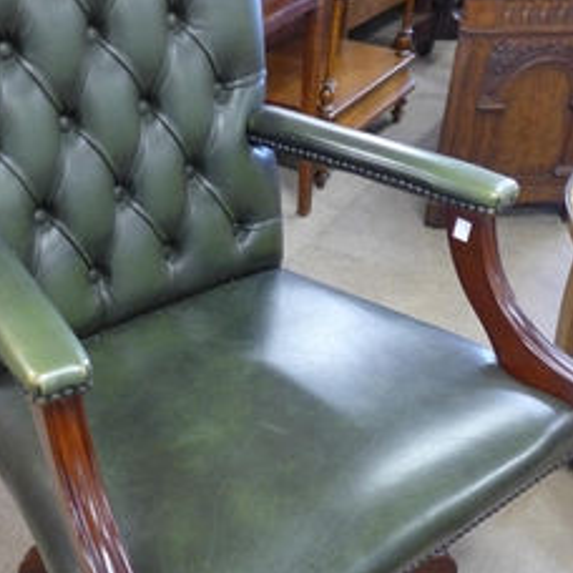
dist the green leather seat cushion located at x=277, y=466 to the button-tufted leather panel located at x=69, y=49 (m):
0.485
camera-to-mahogany arm support located at x=59, y=431 distance (m):
1.012
the green leather seat cushion located at x=277, y=466 distance from viewpoint (m):
1.157
